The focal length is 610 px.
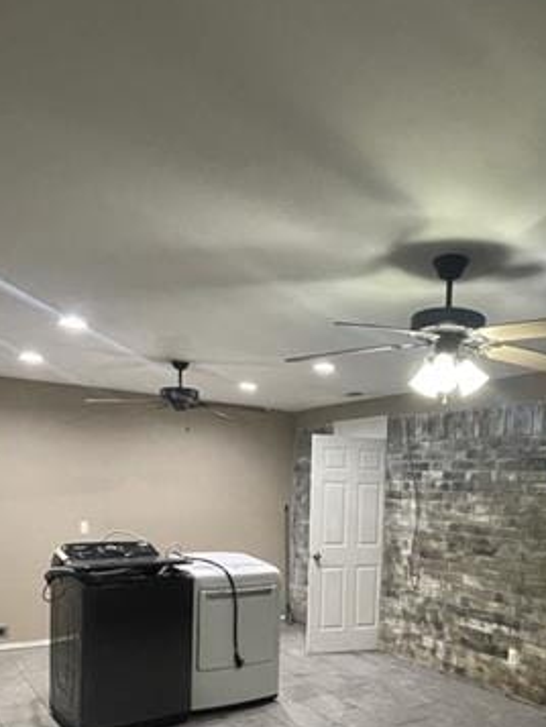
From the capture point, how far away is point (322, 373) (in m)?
5.01

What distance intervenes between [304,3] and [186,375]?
422 centimetres

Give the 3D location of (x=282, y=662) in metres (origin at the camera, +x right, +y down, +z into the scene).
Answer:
(0.07, 2.63, 4.94)

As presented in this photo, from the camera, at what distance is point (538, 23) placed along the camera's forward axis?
138 centimetres

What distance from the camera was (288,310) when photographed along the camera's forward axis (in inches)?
133

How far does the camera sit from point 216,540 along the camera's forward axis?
21.7ft

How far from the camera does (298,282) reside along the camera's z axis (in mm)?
2937

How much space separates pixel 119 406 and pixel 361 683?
3558 millimetres

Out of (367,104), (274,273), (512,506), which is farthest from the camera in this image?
(512,506)

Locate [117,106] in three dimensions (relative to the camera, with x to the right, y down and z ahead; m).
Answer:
(-0.37, -0.59, 1.80)

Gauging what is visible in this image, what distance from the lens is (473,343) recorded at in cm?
248

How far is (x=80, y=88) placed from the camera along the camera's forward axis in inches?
68.8

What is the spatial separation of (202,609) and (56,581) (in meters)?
0.93

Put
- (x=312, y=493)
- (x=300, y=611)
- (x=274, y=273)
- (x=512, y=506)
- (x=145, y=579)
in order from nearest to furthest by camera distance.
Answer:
(x=274, y=273) < (x=145, y=579) < (x=512, y=506) < (x=312, y=493) < (x=300, y=611)

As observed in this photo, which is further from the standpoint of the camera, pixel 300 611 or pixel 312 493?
pixel 300 611

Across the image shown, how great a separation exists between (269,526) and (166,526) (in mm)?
1256

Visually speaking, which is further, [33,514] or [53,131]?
[33,514]

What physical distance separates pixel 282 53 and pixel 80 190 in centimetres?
96

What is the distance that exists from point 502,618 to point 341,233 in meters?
3.31

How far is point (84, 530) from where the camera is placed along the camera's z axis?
232 inches

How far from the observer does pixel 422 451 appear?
5323mm

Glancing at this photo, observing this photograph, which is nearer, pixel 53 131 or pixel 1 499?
pixel 53 131

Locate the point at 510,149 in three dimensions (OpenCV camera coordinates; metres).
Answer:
(0.64, -0.53, 1.77)
